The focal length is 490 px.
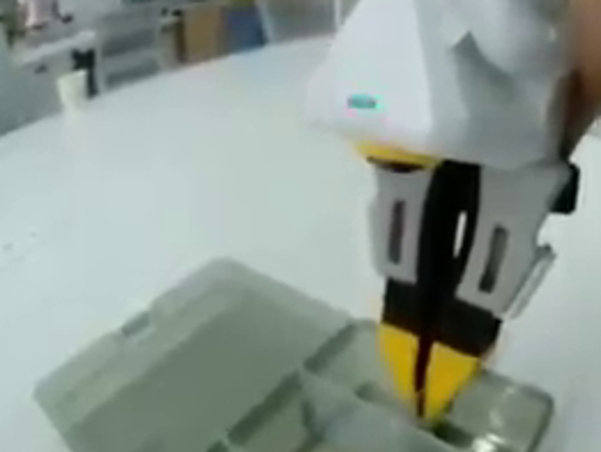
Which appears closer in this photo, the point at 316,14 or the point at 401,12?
the point at 401,12

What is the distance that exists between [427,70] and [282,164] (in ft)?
1.56

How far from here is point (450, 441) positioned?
0.19 meters

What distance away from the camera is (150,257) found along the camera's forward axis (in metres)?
0.43

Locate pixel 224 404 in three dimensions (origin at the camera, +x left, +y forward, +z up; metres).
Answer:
(0.046, 0.258, -0.096)

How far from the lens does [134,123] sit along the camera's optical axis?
834 mm

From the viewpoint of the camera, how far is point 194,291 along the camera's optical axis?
12.77 inches

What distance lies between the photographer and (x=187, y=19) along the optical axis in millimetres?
3847

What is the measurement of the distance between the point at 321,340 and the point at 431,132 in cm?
19.0

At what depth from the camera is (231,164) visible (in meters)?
0.60

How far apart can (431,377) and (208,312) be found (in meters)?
0.17

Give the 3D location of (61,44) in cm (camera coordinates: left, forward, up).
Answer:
(145.6, 247.7, 103.9)

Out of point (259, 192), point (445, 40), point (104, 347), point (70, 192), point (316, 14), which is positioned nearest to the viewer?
point (445, 40)

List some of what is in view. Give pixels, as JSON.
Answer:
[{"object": "clear compartment box", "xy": [171, 365]}]

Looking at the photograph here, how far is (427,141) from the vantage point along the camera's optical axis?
0.389 feet

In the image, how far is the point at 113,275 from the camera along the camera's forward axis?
413mm

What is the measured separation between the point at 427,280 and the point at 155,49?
10.154 feet
